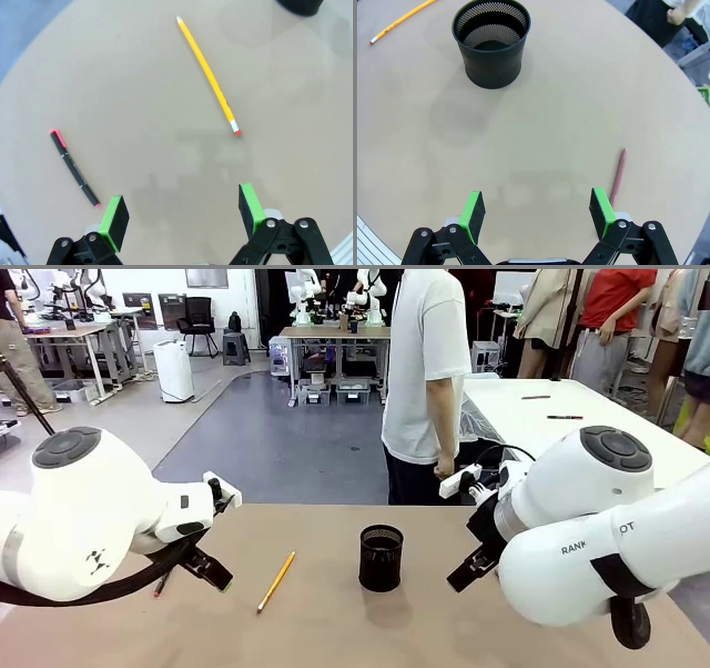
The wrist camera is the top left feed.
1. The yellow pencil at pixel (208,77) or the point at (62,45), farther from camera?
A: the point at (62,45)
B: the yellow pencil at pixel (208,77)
A
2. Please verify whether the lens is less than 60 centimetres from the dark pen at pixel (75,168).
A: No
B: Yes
B
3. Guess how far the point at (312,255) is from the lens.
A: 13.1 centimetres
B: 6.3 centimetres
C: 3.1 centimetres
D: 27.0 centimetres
B
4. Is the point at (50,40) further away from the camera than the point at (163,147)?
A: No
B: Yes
B
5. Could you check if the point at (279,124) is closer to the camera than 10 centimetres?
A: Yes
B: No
B
